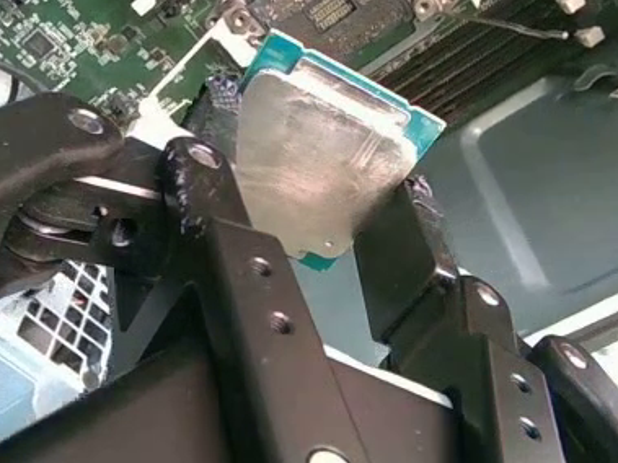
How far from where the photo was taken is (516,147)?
308 mm

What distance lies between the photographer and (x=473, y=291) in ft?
0.401

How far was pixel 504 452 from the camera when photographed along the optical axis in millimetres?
80

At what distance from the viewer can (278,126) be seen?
5.50 inches

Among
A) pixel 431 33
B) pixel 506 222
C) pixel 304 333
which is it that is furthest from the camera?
pixel 431 33

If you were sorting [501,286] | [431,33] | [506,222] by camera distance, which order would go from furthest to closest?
[431,33] > [506,222] > [501,286]

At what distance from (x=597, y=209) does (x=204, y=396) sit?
0.220 m

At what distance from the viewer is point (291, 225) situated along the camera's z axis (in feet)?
0.514

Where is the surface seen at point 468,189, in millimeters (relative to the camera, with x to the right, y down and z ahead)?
(73, -19, 303)

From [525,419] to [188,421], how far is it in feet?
0.152

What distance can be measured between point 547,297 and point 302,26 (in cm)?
16.0

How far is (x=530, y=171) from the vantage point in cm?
29.1

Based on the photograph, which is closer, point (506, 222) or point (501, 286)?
point (501, 286)

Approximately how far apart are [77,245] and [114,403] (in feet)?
0.138

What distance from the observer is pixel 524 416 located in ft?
0.293

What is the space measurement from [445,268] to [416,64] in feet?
0.667

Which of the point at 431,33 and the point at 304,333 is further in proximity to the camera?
the point at 431,33

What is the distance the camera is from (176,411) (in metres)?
0.069

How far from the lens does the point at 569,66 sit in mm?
316

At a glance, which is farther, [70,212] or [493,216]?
[493,216]

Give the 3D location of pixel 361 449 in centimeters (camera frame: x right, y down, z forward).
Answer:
(0.5, 2.2, 6.8)

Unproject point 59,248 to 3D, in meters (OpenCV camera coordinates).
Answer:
(-0.039, 0.003, 0.099)

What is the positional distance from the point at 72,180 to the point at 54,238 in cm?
1.0
